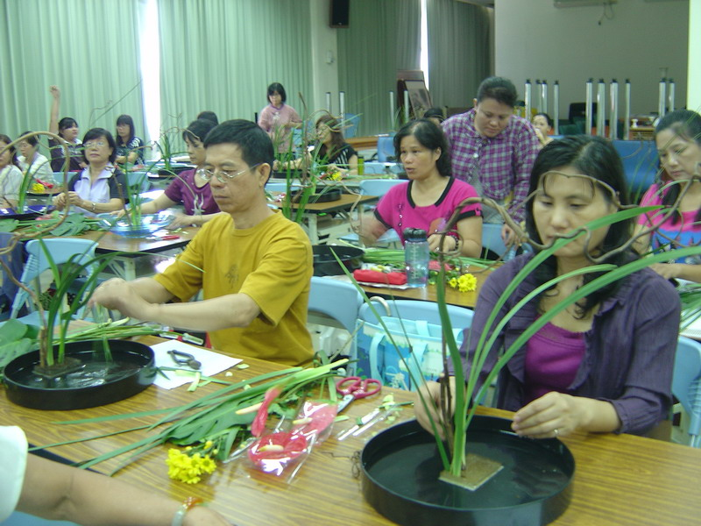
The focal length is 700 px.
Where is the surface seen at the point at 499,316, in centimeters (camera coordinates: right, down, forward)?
(33, 12, 156)

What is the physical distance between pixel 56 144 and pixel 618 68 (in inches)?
369

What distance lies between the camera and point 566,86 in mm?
12375

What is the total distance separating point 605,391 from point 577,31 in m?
12.0

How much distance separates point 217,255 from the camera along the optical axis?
2195 mm

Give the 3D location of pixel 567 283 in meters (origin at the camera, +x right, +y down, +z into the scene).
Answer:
(0.48, 0.05, 1.55)

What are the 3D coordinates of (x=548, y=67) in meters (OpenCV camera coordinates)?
(3.48, -3.45, 12.38)

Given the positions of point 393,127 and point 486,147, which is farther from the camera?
point 393,127

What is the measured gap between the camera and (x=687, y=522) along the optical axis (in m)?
1.01

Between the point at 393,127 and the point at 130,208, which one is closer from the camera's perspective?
the point at 130,208

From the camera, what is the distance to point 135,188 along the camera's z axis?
3.68 m

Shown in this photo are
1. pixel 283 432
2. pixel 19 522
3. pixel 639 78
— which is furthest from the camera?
pixel 639 78

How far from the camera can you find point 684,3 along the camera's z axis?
11211 mm

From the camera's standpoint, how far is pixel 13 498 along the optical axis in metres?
0.98

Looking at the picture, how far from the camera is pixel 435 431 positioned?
1.13 metres

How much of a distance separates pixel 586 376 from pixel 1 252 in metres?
1.26

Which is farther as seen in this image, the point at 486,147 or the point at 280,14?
the point at 280,14

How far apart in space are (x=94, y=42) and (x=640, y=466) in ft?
27.1

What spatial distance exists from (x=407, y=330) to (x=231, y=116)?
845 cm

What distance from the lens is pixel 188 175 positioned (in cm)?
425

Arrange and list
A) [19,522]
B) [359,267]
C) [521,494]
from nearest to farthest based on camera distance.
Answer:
[521,494], [19,522], [359,267]

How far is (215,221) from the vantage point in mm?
2244

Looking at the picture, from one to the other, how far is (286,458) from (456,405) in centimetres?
33
